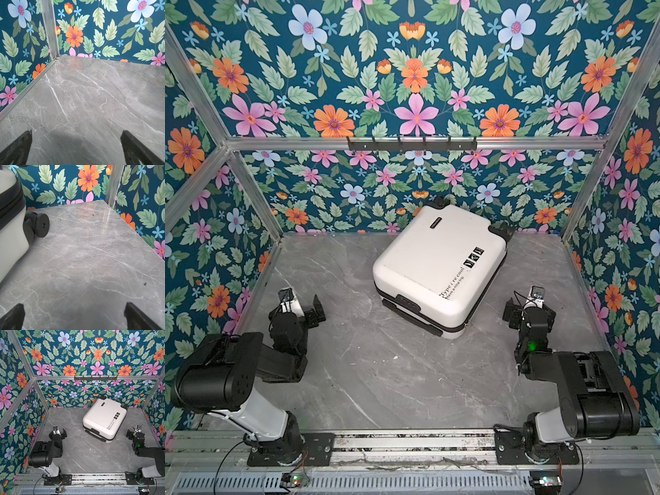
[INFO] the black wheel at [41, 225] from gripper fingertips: 0.216 m.
